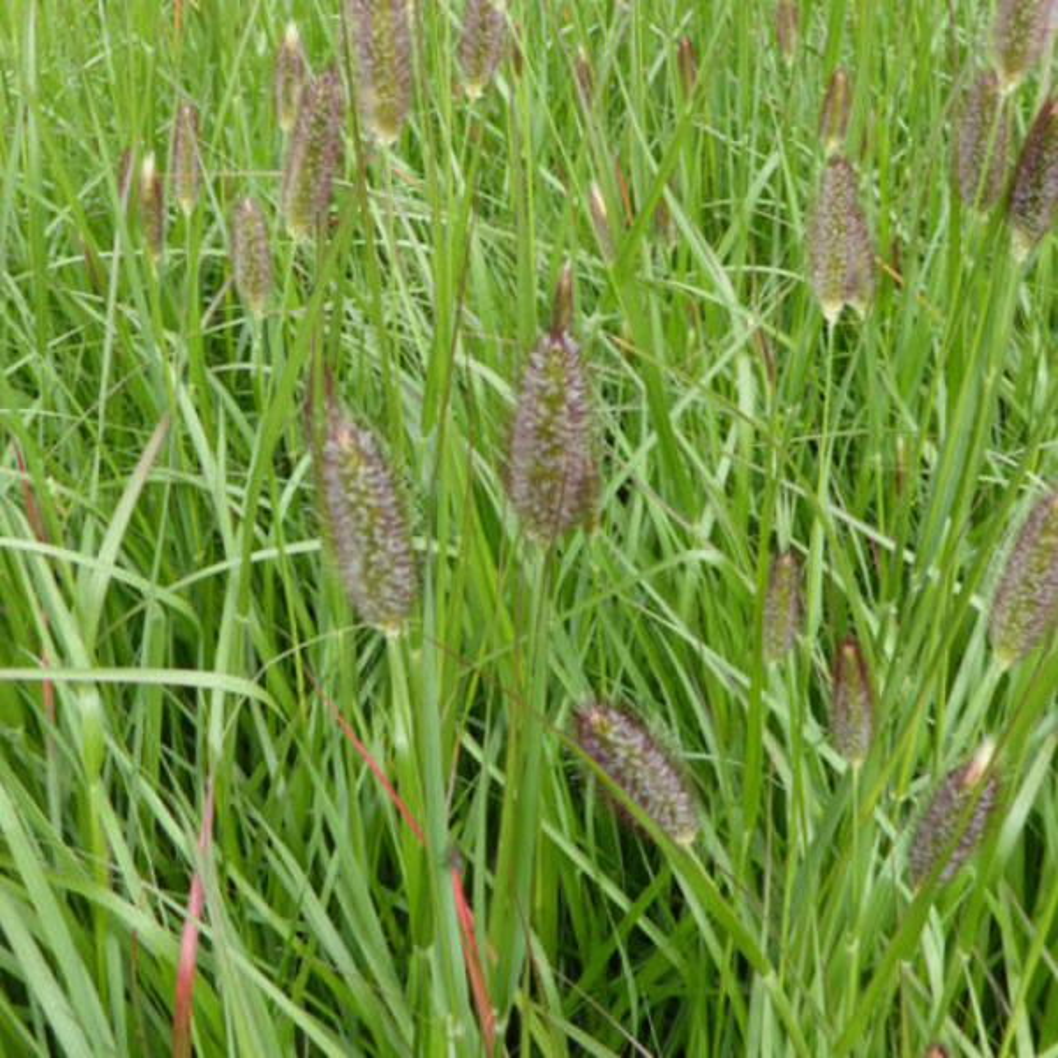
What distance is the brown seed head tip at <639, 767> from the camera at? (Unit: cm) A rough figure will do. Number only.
54
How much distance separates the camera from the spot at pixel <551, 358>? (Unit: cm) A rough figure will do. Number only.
52
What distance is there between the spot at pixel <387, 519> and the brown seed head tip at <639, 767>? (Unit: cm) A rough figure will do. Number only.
9
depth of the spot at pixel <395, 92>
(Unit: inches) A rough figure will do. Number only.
25
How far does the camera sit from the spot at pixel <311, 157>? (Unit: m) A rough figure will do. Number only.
0.67
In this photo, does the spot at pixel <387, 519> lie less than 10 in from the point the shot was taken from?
no
